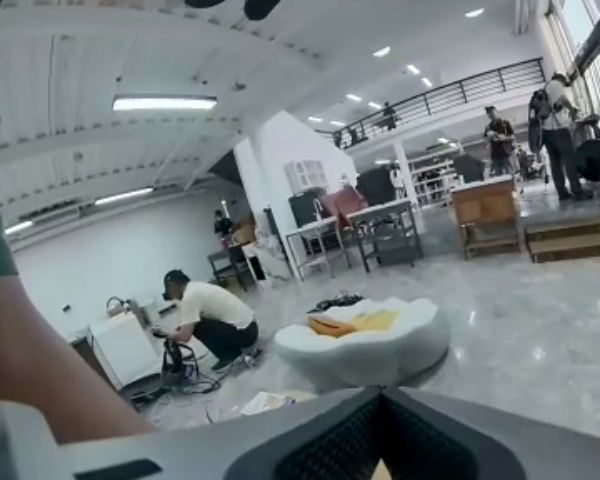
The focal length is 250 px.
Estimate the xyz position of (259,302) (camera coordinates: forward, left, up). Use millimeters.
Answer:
(3838, 636, -923)

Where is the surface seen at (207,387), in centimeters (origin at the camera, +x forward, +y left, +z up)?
(188.0, 80.0, -113.8)

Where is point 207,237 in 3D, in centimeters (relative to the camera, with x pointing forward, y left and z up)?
(715.0, 254.2, 8.9)

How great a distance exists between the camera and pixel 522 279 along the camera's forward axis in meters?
1.434

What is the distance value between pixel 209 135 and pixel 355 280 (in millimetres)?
3965

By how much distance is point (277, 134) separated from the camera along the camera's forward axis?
534.2cm

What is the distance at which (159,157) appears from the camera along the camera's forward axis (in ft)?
16.518

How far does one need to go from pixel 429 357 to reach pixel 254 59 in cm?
366.9

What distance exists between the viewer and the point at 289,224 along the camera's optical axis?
4.730 meters

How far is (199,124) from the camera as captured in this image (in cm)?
426.4

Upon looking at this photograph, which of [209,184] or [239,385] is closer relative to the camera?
[239,385]

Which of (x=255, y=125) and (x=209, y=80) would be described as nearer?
(x=209, y=80)

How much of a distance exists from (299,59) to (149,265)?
570.4 centimetres

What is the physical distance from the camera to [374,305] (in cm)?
165.7

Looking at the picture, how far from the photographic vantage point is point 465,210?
7.176 ft

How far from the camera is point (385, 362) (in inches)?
38.47

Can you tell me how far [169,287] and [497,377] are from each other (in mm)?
2432

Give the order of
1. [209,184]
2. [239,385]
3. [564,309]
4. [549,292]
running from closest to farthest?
[564,309]
[549,292]
[239,385]
[209,184]

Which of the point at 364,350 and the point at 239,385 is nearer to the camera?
the point at 364,350

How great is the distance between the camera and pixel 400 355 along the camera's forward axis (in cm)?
97.1

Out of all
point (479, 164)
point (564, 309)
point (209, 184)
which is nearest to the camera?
point (564, 309)

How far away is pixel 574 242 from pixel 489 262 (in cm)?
85.7

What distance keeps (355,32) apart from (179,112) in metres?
2.728
